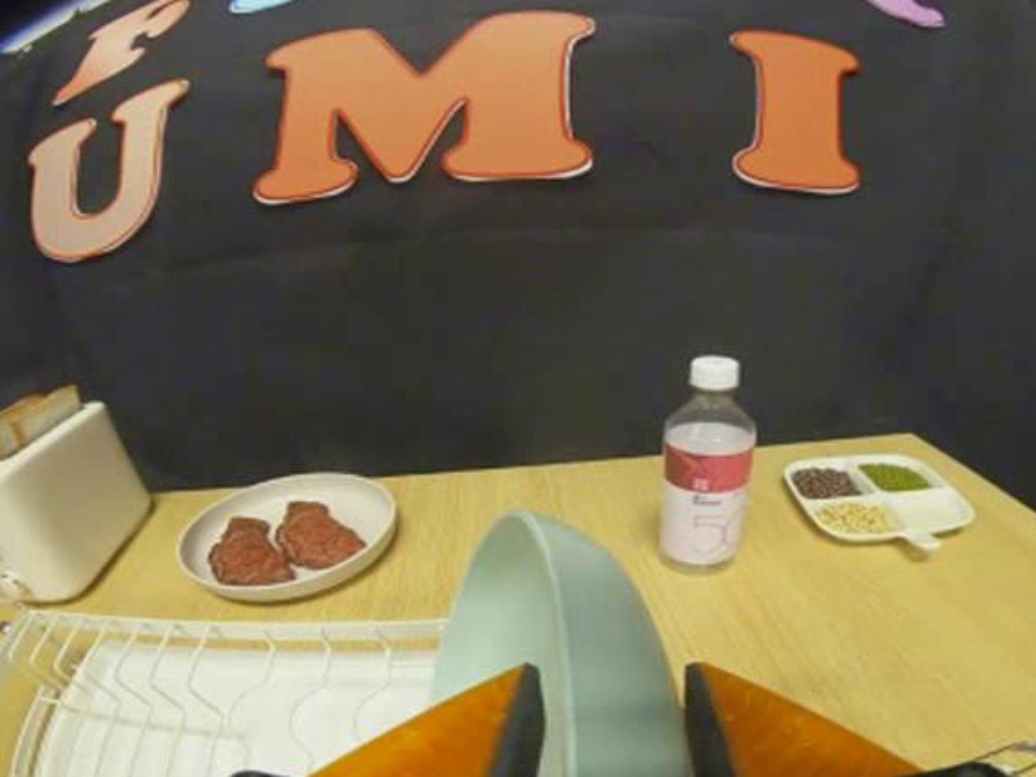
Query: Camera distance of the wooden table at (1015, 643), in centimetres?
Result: 31.1 centimetres
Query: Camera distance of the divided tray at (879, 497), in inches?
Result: 19.0 inches
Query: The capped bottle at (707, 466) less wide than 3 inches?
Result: yes
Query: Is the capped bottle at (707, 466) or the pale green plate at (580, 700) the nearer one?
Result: the pale green plate
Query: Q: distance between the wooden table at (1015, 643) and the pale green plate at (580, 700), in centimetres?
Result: 36.0 centimetres
